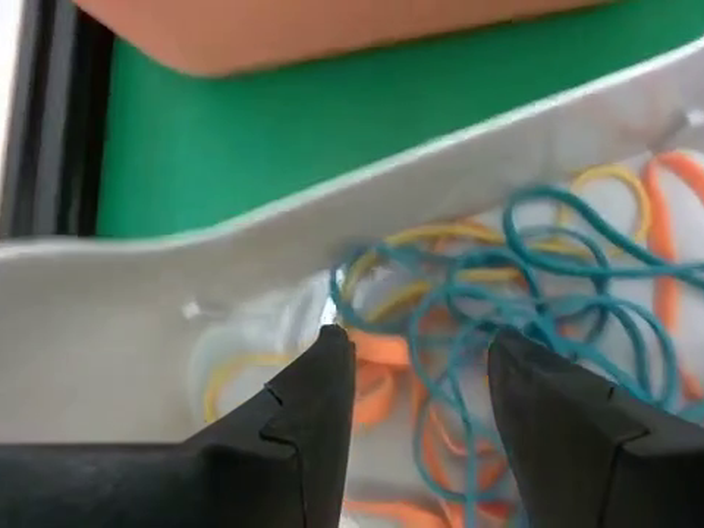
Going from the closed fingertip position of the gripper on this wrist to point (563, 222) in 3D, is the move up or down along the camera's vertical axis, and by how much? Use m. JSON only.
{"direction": "up", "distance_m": 0.032}

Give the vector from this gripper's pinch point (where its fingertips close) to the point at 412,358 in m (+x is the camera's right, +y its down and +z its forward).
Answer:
(0.001, 0.006, 0.022)

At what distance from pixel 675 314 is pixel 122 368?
0.158m

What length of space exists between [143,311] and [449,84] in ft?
0.383

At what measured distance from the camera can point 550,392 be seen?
71mm

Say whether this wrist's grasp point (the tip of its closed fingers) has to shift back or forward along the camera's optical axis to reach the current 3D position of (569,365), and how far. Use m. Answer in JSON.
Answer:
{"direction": "back", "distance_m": 0.029}

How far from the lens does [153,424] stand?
5.39 inches

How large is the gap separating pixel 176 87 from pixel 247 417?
136 mm

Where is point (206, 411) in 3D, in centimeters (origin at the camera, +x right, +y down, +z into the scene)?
(-4.2, 4.2, 13.7)

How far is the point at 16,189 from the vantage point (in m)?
0.152

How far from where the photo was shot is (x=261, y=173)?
0.511 ft

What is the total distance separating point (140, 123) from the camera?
164 mm

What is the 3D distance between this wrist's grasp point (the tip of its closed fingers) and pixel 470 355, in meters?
0.030

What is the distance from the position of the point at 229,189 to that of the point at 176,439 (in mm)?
77

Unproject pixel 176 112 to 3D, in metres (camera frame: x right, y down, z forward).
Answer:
(-0.059, -0.051, 0.163)

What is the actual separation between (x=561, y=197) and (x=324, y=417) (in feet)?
0.331

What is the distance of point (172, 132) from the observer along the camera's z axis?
0.531 ft

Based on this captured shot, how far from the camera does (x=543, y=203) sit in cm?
13.7

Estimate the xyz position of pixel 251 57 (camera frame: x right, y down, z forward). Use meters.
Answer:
(-0.031, -0.065, 0.151)

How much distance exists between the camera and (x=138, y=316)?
13.9 centimetres

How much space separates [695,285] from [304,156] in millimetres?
123

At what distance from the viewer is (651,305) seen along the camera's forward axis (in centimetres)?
12.9
